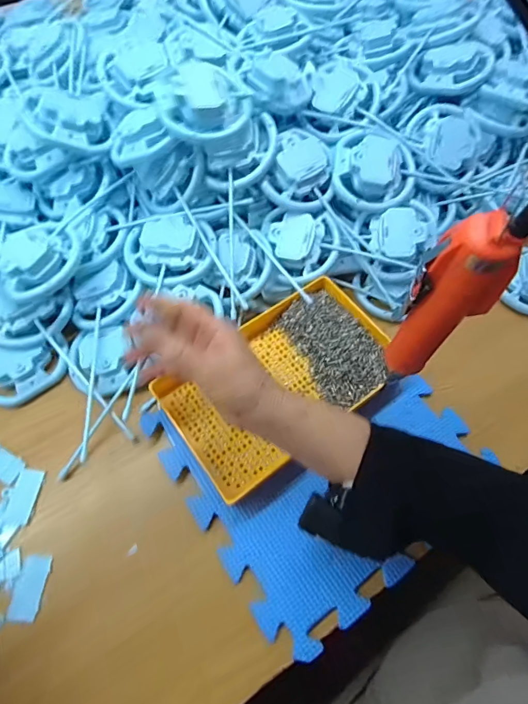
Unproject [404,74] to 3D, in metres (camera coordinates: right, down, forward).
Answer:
(0.183, -0.361, 0.533)

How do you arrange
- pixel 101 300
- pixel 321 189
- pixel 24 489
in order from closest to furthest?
pixel 24 489 → pixel 101 300 → pixel 321 189

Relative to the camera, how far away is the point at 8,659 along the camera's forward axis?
348 mm

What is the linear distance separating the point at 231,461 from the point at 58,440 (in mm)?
213

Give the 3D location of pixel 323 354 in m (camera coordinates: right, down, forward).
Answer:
(0.066, 0.003, 0.460)

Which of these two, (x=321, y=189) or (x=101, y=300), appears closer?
(x=101, y=300)

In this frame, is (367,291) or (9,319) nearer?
(9,319)

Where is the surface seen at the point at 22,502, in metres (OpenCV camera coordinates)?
(-0.241, 0.150, 0.410)

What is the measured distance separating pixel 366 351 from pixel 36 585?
1.303ft

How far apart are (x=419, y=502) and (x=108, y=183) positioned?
49.1 centimetres

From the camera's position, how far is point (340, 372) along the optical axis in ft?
1.475

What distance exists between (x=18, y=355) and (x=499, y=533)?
502 millimetres

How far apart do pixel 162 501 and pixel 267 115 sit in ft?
1.467

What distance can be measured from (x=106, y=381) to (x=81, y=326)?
79 millimetres

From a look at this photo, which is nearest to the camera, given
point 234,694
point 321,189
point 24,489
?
point 234,694

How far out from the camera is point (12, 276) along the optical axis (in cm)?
42.7

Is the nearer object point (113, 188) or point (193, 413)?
point (193, 413)

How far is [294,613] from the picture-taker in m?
0.368

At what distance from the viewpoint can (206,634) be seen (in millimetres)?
403

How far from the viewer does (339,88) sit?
507 mm

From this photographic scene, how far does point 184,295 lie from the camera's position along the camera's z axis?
1.467 ft

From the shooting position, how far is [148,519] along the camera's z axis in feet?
1.403

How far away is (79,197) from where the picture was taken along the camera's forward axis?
0.500m
